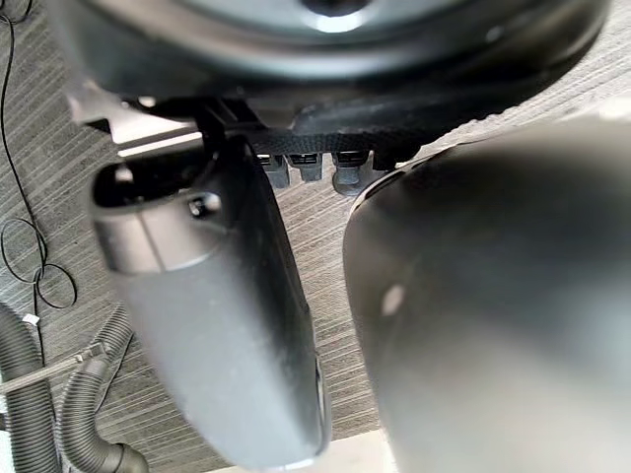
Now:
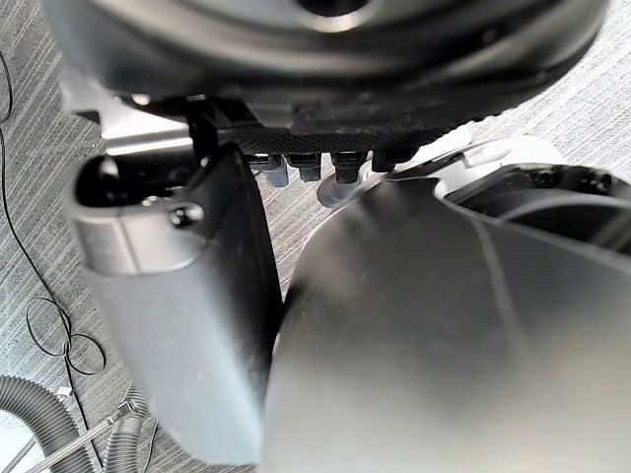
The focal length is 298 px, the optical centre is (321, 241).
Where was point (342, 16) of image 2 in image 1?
moved
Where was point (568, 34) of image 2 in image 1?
on the gripper
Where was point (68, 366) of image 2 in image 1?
[36, 294]
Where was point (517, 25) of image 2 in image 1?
on the gripper
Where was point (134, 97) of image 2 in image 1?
moved
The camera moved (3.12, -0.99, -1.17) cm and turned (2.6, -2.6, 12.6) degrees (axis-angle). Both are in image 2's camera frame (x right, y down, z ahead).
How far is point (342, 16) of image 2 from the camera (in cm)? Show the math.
In image 1: it moved, so can't triangulate
Depth: about 4.1 cm
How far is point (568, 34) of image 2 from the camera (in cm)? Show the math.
In image 1: it moves with the camera, so can't triangulate
Depth: about 4.4 cm
